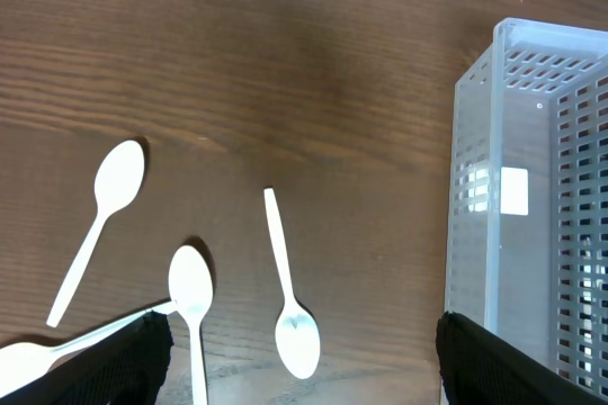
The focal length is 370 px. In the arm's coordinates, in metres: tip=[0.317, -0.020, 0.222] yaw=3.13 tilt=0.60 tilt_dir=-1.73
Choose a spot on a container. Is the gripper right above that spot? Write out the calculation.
Container: pixel (551, 273)
Where the gripper would land: (270, 277)
Error right in the picture ≈ 0.267 m
Error up in the picture ≈ 0.004 m
Picture right, in the arm's axes = (cos(yaw), sin(yaw)) = (cos(3.13), sin(3.13)) = (-1.000, 0.012)
Picture up, in the arm's axes = (-sin(yaw), cos(yaw)) = (-0.012, -1.000)
Move = error right × picture right + error up × picture up = 0.267 × (-1.000, 0.012) + 0.004 × (-0.012, -1.000) = (-0.267, -0.001) m
New position = tip + move = (0.317, -0.020) + (-0.267, -0.001) = (0.050, -0.021) m
Distance to move = √((-0.267)² + (-0.001)²) = 0.267 m
Lined up (within 0.02 m)? 0.267 ≥ 0.02, so no
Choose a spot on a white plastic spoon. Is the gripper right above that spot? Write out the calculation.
White plastic spoon: pixel (190, 280)
Where the gripper would land: (270, 277)
Error right in the picture ≈ -0.067 m
Error up in the picture ≈ -0.003 m
Picture right, in the arm's axes = (cos(yaw), sin(yaw)) = (cos(3.13), sin(3.13)) = (-1.000, 0.012)
Picture up, in the arm's axes = (-sin(yaw), cos(yaw)) = (-0.012, -1.000)
Move = error right × picture right + error up × picture up = -0.067 × (-1.000, 0.012) + (-0.003) × (-0.012, -1.000) = (0.067, 0.002) m
New position = tip + move = (0.317, -0.020) + (0.067, 0.002) = (0.384, -0.018) m
Distance to move = √(0.067² + 0.002²) = 0.067 m
Lined up (within 0.02 m)? 0.067 ≥ 0.02, so no
